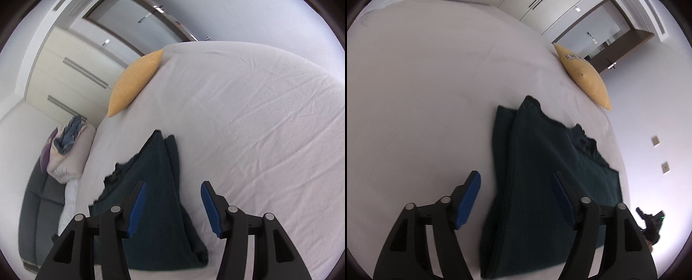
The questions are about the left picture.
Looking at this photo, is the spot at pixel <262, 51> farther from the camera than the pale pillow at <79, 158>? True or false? False.
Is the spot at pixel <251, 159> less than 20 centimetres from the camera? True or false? True.
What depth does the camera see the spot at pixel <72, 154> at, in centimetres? It's 103.6 centimetres away.
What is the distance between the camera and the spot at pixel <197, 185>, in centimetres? That's 17.7 centimetres.
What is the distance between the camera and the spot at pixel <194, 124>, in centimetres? Close to 23.8 centimetres.
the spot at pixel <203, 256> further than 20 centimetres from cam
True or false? False.
